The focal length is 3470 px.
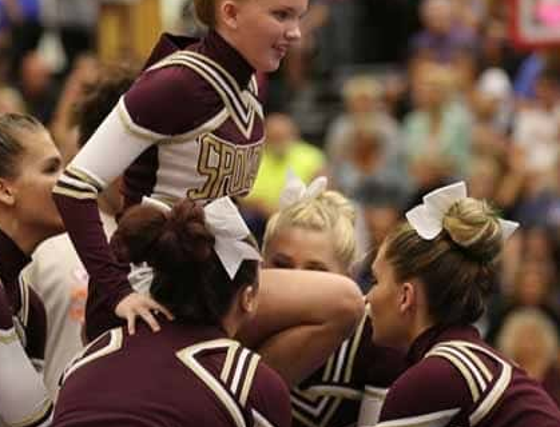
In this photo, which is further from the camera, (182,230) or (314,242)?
(314,242)

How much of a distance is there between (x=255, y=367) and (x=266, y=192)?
10480 millimetres

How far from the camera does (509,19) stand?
21.2 metres

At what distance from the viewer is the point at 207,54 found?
7582mm

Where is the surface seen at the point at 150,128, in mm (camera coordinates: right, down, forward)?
(-274, -179, 7341)

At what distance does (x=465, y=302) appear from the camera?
7240 mm

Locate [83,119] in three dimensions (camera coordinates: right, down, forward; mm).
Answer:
(-485, -233, 8581)

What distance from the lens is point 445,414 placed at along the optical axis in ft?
22.7

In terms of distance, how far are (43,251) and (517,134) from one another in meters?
9.11

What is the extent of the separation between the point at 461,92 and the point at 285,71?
261cm

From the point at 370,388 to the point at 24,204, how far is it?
919mm

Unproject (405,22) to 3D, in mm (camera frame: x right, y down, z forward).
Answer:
(851, -1300, 23548)

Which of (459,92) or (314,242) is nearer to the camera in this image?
(314,242)

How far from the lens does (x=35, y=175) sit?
7.76 meters

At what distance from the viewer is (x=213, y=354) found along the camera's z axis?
6658 millimetres

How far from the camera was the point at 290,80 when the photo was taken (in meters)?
21.3

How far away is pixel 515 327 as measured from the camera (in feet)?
46.3

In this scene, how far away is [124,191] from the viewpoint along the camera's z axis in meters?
7.76

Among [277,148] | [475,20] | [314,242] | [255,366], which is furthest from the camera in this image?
[475,20]

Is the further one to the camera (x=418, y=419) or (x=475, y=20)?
(x=475, y=20)

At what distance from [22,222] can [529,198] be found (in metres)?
8.86

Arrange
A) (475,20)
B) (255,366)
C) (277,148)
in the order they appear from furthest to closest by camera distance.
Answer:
(475,20) → (277,148) → (255,366)

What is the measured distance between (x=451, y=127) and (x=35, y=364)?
9.92 meters
